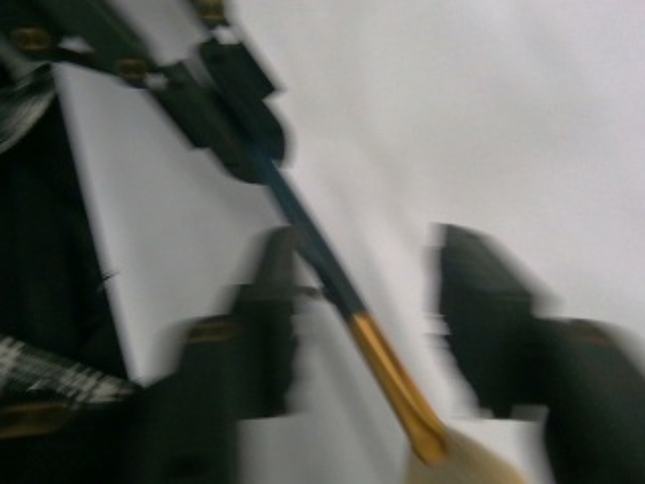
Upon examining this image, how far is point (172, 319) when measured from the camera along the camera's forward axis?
7.43 inches

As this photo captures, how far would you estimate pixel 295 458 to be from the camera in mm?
170

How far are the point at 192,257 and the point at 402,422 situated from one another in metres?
0.12

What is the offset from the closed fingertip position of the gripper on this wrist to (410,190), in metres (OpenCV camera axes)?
(0.026, -0.027, 0.066)

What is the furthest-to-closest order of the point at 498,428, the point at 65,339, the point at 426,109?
the point at 65,339 → the point at 426,109 → the point at 498,428

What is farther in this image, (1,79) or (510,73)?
(1,79)

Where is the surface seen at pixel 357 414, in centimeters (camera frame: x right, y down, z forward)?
(1.4, 6.6, 16.9)

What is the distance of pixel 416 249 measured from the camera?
0.572 feet

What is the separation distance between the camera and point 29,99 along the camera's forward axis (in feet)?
0.90

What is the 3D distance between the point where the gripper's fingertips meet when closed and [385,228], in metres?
0.07

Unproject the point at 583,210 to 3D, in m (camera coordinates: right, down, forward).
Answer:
(0.100, -0.012, 0.166)

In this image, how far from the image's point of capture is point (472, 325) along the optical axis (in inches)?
2.98

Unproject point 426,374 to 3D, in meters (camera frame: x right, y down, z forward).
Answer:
(0.040, 0.050, 0.166)

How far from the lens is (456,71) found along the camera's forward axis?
0.18 meters

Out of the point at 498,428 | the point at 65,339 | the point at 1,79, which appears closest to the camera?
the point at 498,428

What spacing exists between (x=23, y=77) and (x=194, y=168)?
0.724 ft

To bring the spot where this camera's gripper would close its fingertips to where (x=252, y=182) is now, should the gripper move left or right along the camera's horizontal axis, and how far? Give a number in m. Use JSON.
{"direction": "left", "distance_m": 0.031}

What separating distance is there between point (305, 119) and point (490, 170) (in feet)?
0.26

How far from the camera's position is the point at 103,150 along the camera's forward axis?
0.21 meters

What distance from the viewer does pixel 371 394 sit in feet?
0.55

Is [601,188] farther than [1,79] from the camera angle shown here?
No

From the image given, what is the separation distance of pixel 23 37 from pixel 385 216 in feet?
0.42

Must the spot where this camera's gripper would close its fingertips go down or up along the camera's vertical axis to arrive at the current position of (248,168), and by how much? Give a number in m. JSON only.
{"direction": "up", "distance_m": 0.028}

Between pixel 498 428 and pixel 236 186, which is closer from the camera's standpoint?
pixel 498 428

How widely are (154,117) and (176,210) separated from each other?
0.153ft

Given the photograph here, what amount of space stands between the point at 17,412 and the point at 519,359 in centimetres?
21.6

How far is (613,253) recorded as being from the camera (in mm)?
161
